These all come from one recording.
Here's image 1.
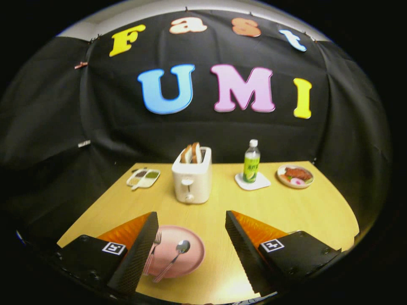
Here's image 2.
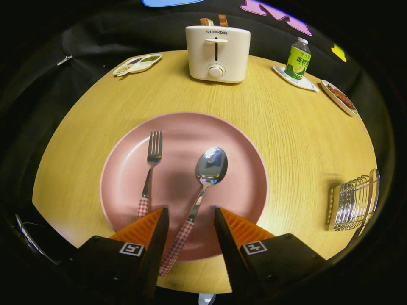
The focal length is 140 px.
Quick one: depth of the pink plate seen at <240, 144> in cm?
18.0 cm
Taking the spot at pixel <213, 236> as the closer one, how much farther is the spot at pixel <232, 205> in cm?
2.1 cm
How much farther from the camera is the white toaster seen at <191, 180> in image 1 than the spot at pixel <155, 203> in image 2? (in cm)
29.2 cm
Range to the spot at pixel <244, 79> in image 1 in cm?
65.0 cm
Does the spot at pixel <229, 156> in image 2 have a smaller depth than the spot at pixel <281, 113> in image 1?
Yes
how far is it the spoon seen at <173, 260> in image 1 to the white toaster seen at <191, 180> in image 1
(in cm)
29.6 cm
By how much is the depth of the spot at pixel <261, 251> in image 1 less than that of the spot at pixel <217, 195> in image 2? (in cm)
9.8 cm
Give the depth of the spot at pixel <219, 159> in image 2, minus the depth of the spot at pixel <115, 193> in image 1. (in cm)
-35.7 cm
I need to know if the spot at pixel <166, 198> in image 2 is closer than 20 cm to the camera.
Yes
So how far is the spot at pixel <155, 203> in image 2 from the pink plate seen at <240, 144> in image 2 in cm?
13.9 cm
